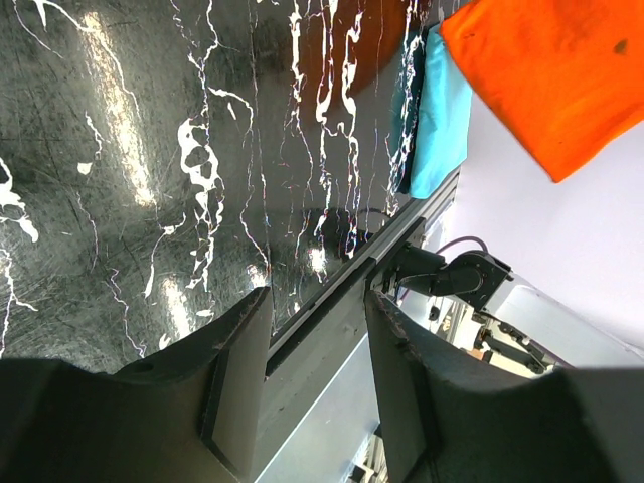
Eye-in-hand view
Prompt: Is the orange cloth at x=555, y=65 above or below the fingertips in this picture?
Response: above

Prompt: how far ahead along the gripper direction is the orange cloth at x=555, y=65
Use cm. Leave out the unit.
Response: 33.5

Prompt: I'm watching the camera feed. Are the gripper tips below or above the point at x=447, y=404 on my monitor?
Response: above

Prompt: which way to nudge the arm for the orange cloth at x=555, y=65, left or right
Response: right

